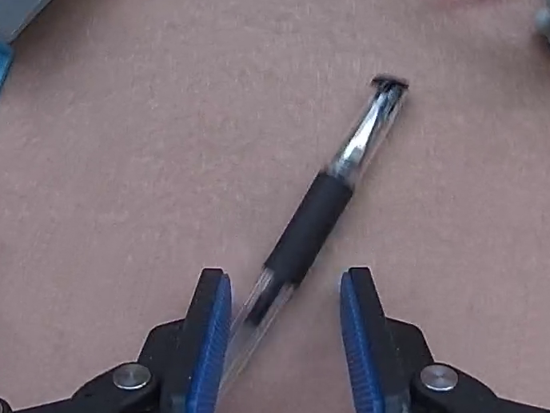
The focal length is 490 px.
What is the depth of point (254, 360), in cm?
13.6
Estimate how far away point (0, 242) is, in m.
0.155
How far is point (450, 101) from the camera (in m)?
0.149
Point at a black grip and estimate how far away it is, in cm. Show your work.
Pixel: (328, 194)
Opposite edges: (278, 280), (338, 178)
Size in pixels = sqrt((338 - 278)**2 + (280 - 178)**2) = 118 px
Actual size ~ 3.3 cm
Distance from the camera = focal length * actual size / size in pixels = 490 * 3.3 / 118 = 13.7 cm
